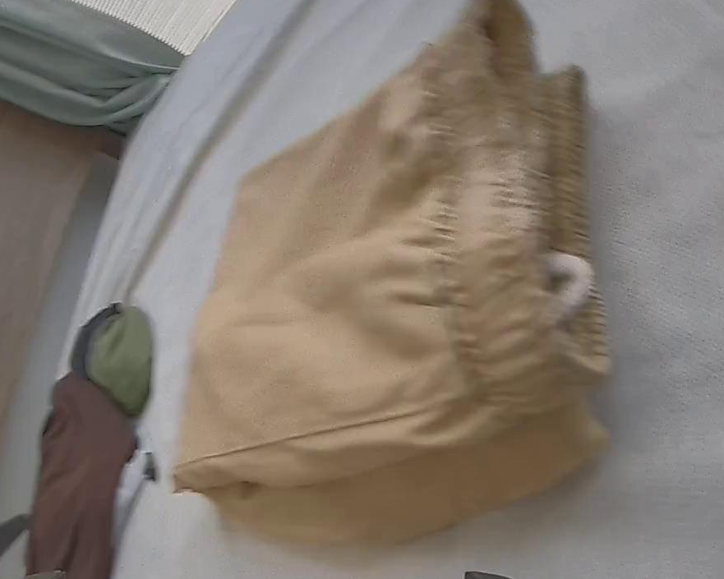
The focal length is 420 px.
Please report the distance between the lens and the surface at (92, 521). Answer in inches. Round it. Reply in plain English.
In camera coordinates, the surface at (92, 521) has a depth of 13 inches.
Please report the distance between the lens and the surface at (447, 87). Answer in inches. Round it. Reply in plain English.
In camera coordinates, the surface at (447, 87) has a depth of 6 inches.
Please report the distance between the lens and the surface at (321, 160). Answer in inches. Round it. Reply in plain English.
In camera coordinates, the surface at (321, 160) has a depth of 10 inches.
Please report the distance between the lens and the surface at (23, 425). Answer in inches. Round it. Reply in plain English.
In camera coordinates, the surface at (23, 425) has a depth of 27 inches.
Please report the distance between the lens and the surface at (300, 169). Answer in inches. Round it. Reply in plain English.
In camera coordinates, the surface at (300, 169) has a depth of 11 inches.
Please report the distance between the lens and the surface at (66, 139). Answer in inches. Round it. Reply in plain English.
In camera coordinates, the surface at (66, 139) has a depth of 41 inches.
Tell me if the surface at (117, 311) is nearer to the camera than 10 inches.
nope
